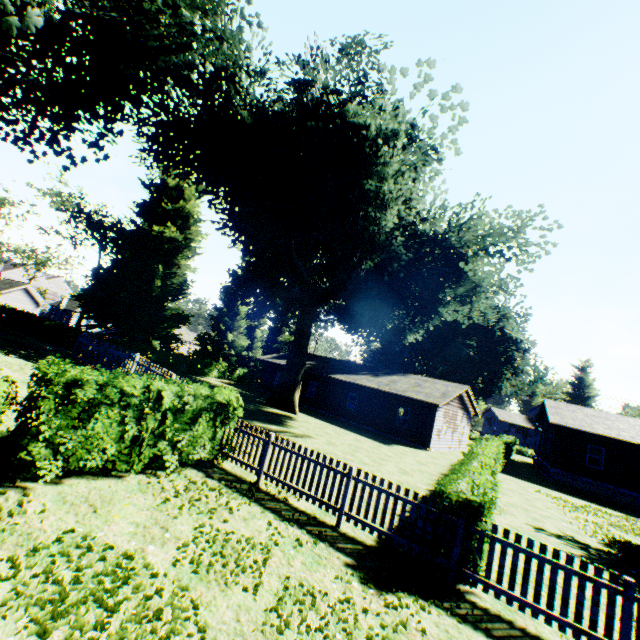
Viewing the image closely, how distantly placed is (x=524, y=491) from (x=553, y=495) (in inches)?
116

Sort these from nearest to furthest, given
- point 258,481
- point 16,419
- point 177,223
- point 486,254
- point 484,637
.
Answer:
point 484,637
point 16,419
point 258,481
point 486,254
point 177,223

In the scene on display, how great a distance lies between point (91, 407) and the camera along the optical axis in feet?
21.3

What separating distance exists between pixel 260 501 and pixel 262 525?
1.15 metres

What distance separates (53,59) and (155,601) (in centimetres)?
2297

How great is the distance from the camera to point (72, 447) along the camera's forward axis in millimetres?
6211

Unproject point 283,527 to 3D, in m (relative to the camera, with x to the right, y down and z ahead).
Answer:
(-0.78, 4.41, 6.80)

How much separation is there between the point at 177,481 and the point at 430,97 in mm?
25488

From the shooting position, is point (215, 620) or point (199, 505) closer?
point (215, 620)

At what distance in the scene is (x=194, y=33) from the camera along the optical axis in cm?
1462

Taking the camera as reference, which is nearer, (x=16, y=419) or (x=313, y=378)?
(x=16, y=419)

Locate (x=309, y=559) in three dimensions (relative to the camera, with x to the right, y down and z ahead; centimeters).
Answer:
(-19, 440, 588)

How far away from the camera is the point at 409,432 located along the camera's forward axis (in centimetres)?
2534

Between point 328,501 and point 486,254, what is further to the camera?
point 486,254

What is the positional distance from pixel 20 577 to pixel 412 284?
22.2m

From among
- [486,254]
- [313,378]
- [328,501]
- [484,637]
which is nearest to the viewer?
[484,637]

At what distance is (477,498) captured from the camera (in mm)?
6305

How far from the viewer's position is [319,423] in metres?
23.5

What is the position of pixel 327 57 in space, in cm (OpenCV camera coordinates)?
(42, -1474, 1797)

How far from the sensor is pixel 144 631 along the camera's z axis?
354 cm

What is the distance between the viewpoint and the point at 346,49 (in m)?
20.4

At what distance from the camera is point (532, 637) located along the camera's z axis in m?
5.34

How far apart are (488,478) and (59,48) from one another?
29235mm
